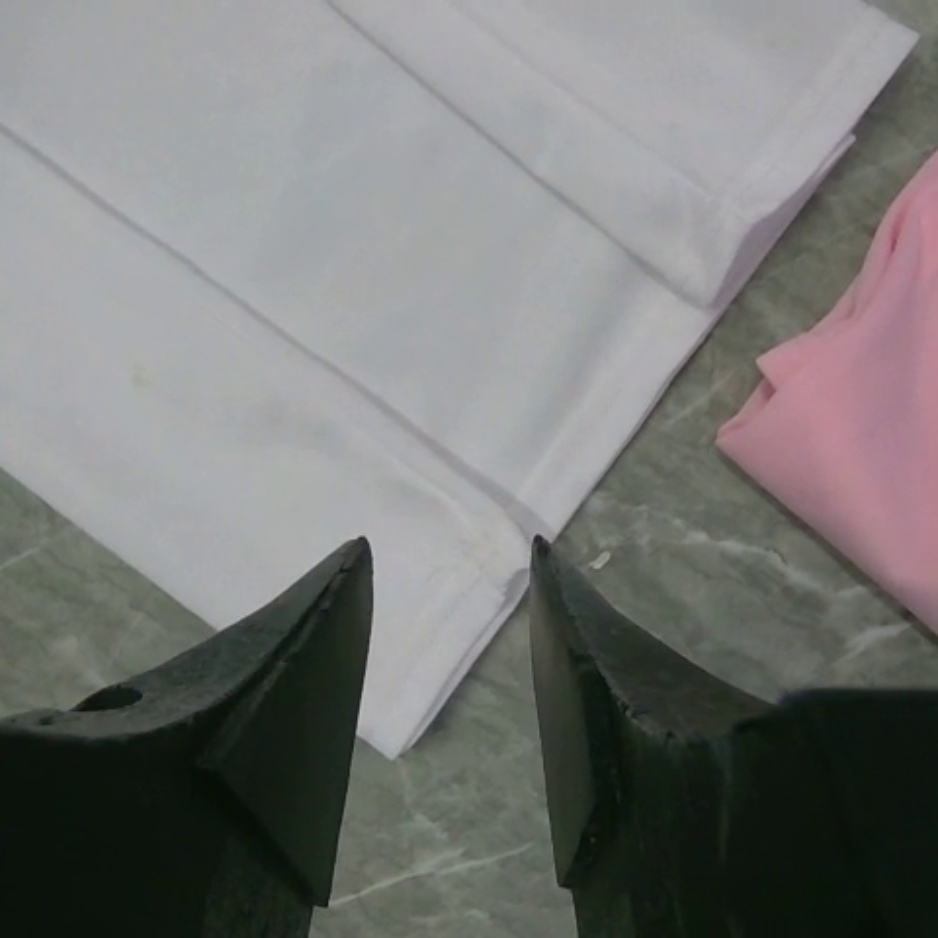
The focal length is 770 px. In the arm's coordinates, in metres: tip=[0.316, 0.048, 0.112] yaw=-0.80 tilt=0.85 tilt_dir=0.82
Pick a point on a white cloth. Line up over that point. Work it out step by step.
White cloth: at (239, 284)
Where the gripper would land: (478, 512)
Offset right in the image ≈ -0.078 m
Offset up in the image ≈ 0.075 m
Image right, in the arm's axes = (cos(yaw), sin(yaw)) = (cos(-0.80), sin(-0.80)) = (0.697, -0.717)
Image up, in the arm's axes = (-sin(yaw), cos(yaw)) = (0.717, 0.697)
Move = offset right · image right + offset up · image up = -0.078 · (0.697, -0.717) + 0.075 · (0.717, 0.697) = (-0.001, 0.108) m
Goal = tip + move = (0.316, 0.048) + (-0.001, 0.108) = (0.315, 0.156) m
Length of the move = √((-0.001)² + 0.108²) = 0.108 m
Already lined up (within 0.02 m)? 0.108 ≥ 0.02, so no
